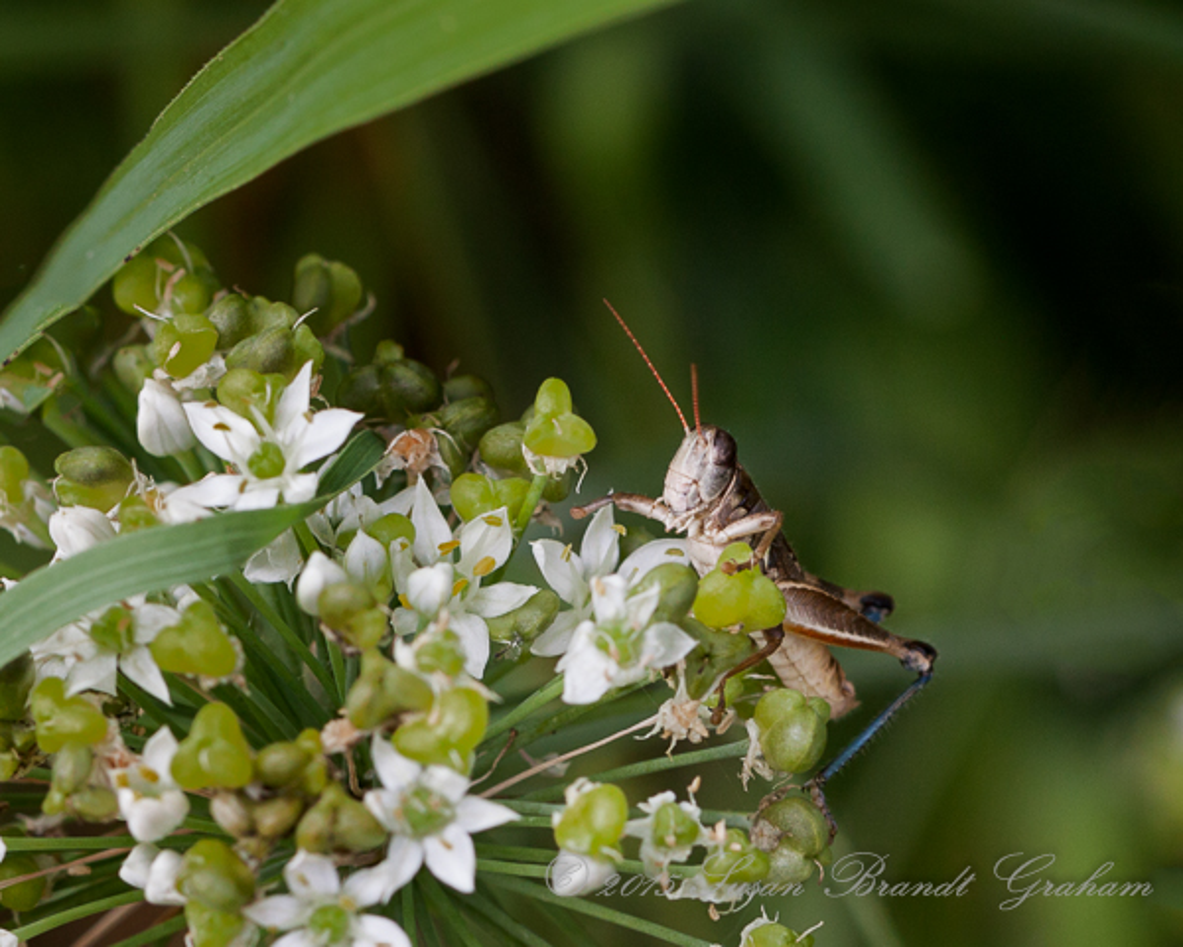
what is distance between the narrow green stem at 651,768 and the spot at 81,4
Use centimetres. -> Approx. 10.6 cm
what is distance between the white flower at 458,577 and the green seed pod at 213,752
Use centimetres. -> Approx. 2.4 cm
what is distance between the spot at 738,563 and the spot at 18,178
Use centimetres. -> Approx. 10.1 cm
